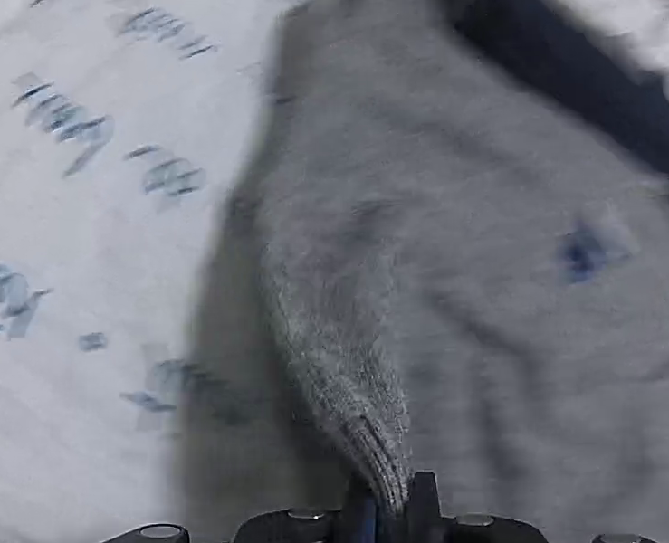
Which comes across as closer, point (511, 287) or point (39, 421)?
point (39, 421)

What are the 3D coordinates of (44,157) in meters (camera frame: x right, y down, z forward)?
(-0.085, -0.034, 0.182)

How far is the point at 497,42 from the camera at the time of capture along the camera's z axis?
366 mm

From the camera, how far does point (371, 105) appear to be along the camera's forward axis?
27.7cm

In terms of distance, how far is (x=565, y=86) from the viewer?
15.78 inches

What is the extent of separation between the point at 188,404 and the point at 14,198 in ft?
0.245

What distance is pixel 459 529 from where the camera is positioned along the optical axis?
10.3 centimetres

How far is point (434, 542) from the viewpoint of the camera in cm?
10.2

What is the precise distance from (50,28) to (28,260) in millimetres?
94

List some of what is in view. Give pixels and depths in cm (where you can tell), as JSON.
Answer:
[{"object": "small garment", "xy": [499, 266], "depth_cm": 26.5}, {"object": "dark navy band", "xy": [553, 32]}]

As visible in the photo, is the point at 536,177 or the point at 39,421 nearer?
the point at 39,421

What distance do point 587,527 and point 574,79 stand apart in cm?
30.3

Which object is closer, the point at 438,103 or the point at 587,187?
the point at 438,103

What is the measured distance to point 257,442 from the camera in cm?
17.2

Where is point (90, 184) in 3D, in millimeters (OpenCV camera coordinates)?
(-71, -26, 187)

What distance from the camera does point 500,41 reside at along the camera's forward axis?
0.367 meters

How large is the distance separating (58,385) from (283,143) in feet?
0.392

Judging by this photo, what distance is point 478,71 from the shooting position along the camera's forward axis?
14.02 inches
